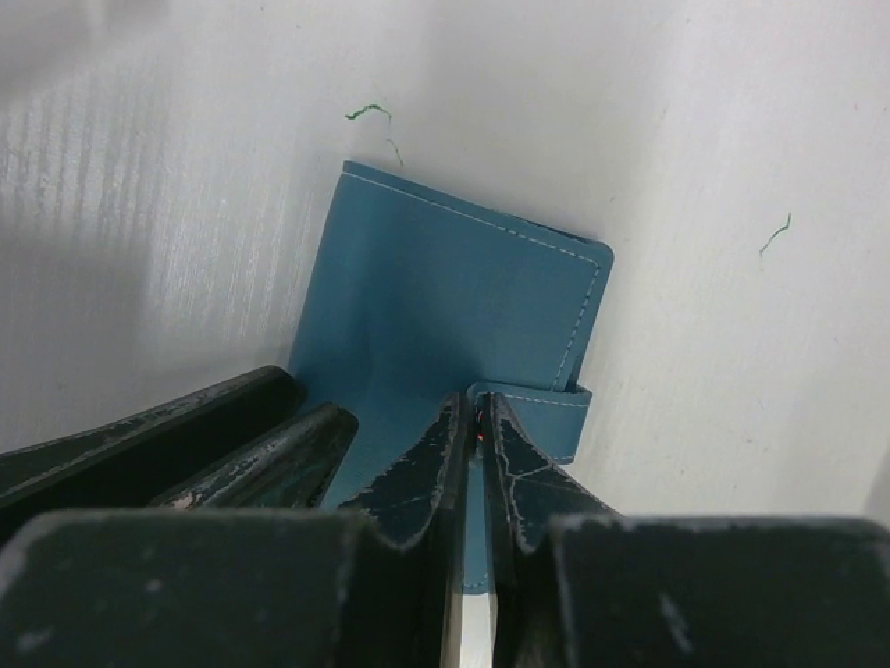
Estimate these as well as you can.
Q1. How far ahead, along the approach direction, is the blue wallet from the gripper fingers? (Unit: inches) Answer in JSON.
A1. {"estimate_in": 1.1}

